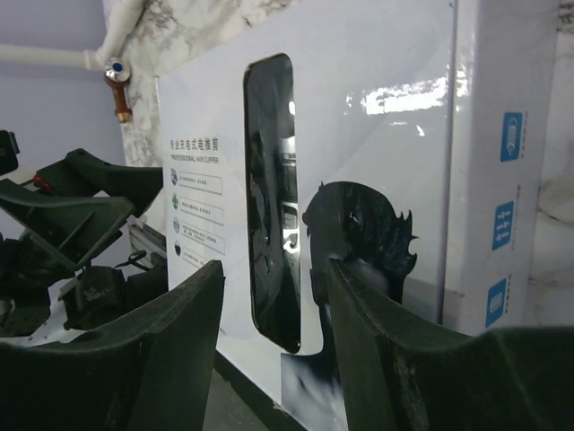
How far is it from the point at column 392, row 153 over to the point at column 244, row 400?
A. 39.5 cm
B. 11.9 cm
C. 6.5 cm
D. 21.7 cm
A
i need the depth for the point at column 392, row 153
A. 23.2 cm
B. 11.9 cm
B
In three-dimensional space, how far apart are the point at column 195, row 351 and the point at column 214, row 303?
2.6 cm.
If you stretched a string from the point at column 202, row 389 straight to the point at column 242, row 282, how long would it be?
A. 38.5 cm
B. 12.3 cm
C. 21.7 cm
B
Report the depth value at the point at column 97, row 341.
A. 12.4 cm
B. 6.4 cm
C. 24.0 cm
B
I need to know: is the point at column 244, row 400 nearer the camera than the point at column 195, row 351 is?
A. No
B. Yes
A
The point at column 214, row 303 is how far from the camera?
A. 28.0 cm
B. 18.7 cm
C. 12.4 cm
C
